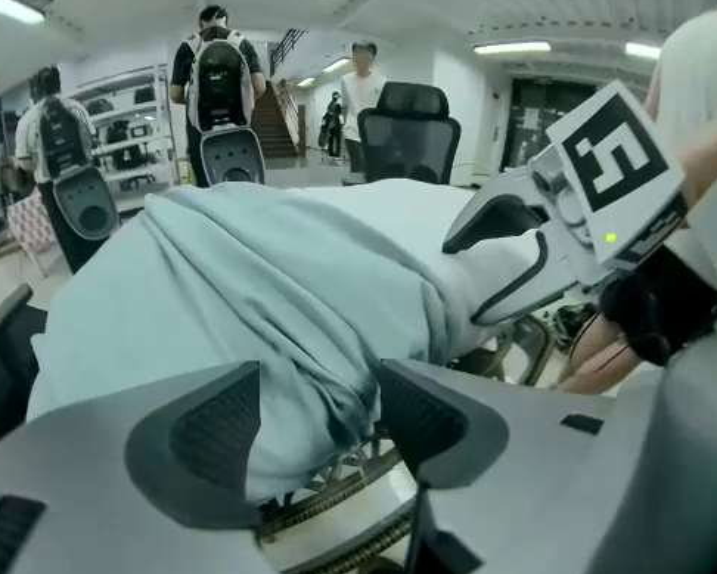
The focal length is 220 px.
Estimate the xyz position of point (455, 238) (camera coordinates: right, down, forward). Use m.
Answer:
(0.093, -0.044, 0.203)

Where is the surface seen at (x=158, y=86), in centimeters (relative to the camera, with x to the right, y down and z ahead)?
(-238.4, -238.6, 135.5)

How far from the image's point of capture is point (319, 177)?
3.578 m

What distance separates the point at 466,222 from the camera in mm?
195

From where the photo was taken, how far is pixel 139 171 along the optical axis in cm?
198.5

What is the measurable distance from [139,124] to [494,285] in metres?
3.767

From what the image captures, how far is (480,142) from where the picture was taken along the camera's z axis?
12.126ft

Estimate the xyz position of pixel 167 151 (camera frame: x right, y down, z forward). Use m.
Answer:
(-2.492, -1.732, 1.931)

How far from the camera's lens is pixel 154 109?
1.542 metres

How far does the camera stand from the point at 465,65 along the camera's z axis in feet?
8.365

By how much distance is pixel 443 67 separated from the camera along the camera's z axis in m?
2.430

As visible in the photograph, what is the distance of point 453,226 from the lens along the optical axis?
209 mm

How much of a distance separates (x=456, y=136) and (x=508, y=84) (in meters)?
4.905

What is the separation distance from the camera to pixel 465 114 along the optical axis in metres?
3.142
